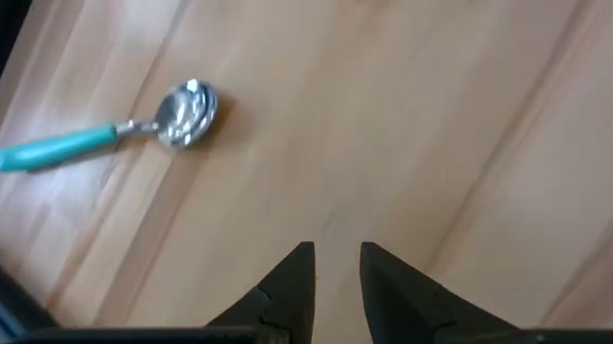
Q: If the gripper were lined up over the teal handle at pixel x=30, y=155 but meant to reach the teal-handled spoon at pixel x=185, y=116, which way should it shift in the image, left or right?
A: Right
Q: Suppose a gust pushed the teal-handled spoon at pixel x=185, y=116 rightward in the camera's view. Would that bring it nearer to the teal handle at pixel x=30, y=155 side to side?
A: No
